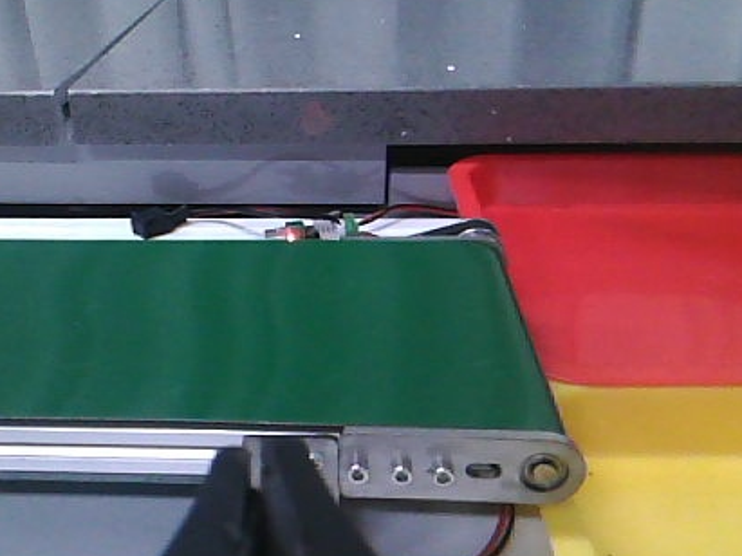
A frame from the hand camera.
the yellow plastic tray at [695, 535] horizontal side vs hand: Right
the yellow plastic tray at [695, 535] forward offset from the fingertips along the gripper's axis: 19.2 cm
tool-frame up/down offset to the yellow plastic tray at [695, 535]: Down: 14.7 cm
